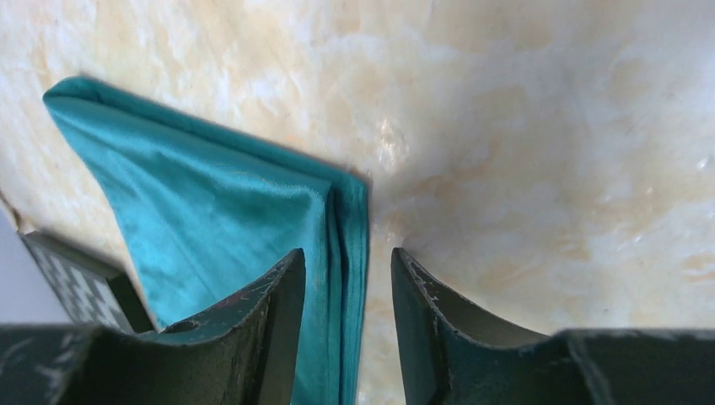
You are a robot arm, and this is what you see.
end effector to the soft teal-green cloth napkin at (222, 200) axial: 2.0 in
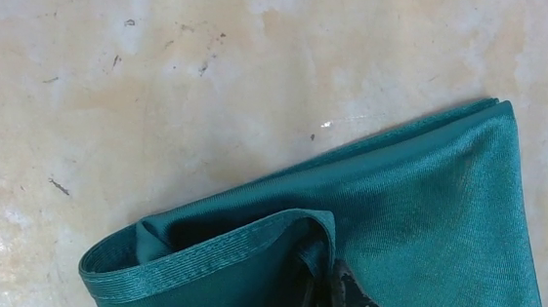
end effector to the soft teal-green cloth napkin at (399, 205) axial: 0.9 in
